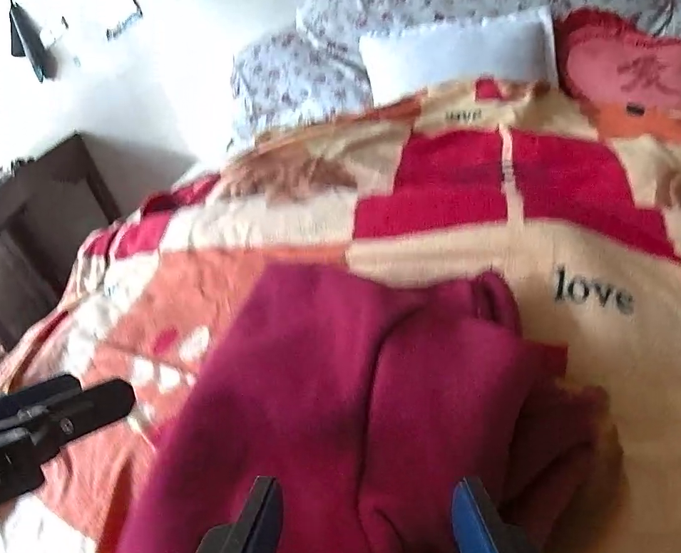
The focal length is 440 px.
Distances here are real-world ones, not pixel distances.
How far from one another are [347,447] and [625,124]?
0.561 metres

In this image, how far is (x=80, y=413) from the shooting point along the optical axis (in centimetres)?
14.5

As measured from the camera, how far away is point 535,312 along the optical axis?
25.8 cm

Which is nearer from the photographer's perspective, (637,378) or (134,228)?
(637,378)

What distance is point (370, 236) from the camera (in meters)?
0.366

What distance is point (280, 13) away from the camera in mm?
1223

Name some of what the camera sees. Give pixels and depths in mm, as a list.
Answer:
- garment (357, 412): 180 mm

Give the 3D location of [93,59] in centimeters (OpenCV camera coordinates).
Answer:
(-97.4, -93.8, 142.3)

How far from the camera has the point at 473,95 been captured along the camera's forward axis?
0.593 metres

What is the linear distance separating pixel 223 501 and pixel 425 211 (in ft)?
0.874

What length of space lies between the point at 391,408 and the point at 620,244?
0.727 ft

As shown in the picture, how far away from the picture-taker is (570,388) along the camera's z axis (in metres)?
0.217

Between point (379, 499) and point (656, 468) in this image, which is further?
point (656, 468)

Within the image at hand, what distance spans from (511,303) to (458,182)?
0.276m

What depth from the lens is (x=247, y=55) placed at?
1050 mm

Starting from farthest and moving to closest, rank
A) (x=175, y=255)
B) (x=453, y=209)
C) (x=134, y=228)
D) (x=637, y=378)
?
(x=134, y=228)
(x=175, y=255)
(x=453, y=209)
(x=637, y=378)

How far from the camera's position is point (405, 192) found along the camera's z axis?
38.2 cm

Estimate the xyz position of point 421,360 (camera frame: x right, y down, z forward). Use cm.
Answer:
(3.6, 3.7, 19.0)
